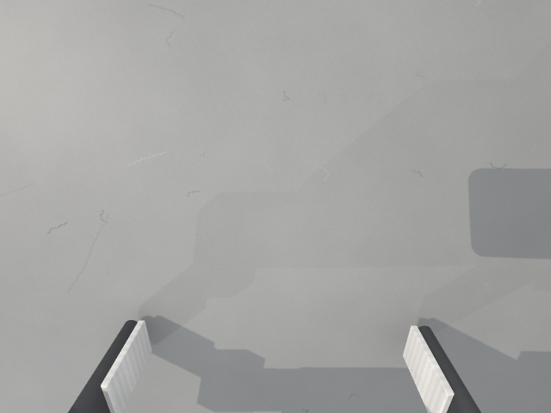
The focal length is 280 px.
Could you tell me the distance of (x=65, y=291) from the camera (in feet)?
0.363

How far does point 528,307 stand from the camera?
116mm

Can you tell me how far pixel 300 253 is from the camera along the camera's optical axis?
0.109 m

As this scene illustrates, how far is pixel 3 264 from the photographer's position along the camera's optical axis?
0.354 feet

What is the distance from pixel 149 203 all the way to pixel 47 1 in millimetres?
70

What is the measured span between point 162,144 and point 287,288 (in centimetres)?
7.1

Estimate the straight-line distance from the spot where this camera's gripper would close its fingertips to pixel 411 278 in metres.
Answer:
0.058

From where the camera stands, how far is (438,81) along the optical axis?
0.096m

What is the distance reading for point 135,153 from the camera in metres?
0.100

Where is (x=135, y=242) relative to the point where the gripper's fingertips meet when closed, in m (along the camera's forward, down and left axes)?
(-0.005, -0.038, 0.053)

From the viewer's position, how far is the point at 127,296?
0.112m

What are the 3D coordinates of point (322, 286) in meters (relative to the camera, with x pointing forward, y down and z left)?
(0.112, 0.032, -0.019)

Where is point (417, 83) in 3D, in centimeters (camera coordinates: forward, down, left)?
(9.6, -4.2, -4.9)

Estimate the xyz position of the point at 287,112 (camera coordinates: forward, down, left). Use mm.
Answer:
(98, -33, -4)

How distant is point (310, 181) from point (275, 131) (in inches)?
0.85

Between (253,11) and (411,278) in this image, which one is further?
(411,278)

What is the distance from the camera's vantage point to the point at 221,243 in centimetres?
10.7

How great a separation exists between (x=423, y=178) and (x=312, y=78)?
0.175ft

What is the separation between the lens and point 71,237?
0.106m

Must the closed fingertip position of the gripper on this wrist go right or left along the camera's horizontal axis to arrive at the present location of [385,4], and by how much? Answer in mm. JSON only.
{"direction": "right", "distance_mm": 35}

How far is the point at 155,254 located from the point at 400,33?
4.56 inches

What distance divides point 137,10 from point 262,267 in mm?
96
